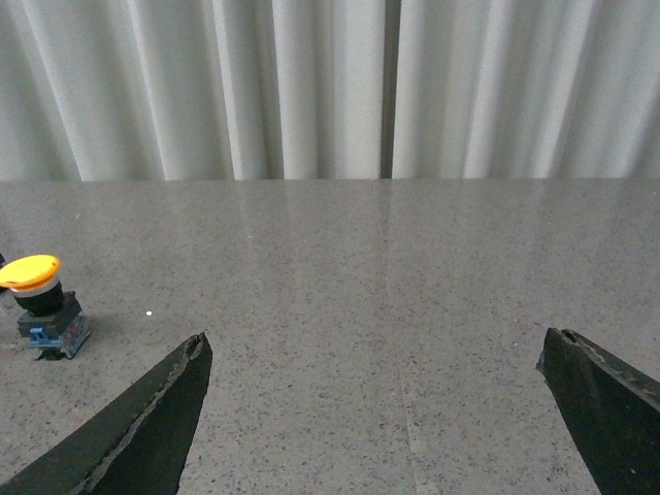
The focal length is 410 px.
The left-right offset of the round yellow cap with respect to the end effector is 22.1 cm to the left.
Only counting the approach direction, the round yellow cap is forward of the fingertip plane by 16.6 cm.
